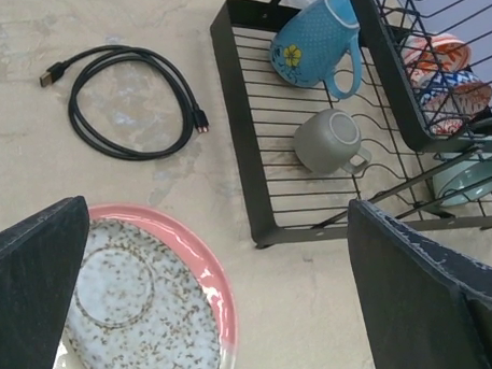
For the grey speckled oval dish near column 142, row 326, the stationary target, which direction must the small grey mug near column 325, row 138 be moved horizontally in the image?
[A] left
[B] right
A

To get to the grey speckled oval dish near column 142, row 326 in this view, which way must the blue cup near column 319, row 36 slide, left or right?
[A] right
[B] left
B

Picture-wise, does getting the blue cup near column 319, row 36 to the small grey mug near column 325, row 138 require moving it down or up?
[A] up
[B] down
B

